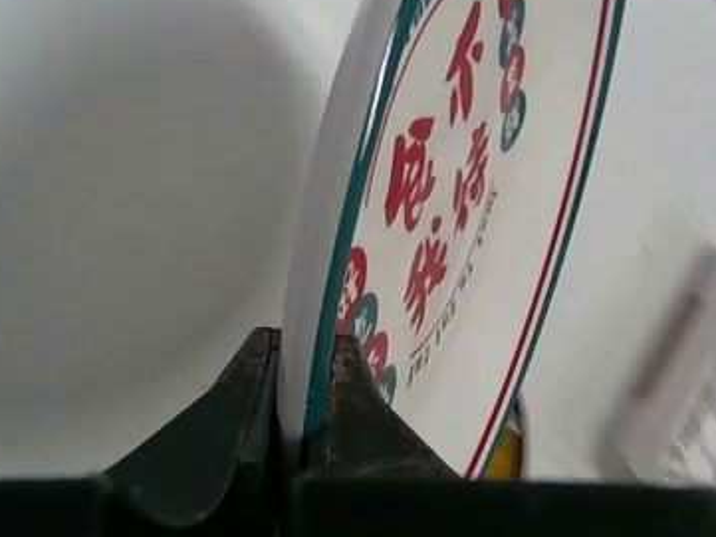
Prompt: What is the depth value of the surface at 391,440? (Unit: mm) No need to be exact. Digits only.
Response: 91

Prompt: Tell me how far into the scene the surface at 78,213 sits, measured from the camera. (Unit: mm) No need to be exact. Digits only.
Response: 280

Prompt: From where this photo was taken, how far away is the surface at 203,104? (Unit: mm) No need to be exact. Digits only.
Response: 306

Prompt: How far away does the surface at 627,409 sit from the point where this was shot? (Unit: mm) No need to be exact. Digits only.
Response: 487

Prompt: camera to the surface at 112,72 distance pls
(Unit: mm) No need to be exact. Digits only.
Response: 283

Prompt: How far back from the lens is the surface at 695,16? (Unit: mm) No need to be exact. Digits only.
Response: 502

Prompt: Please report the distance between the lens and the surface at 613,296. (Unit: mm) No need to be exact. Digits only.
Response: 473

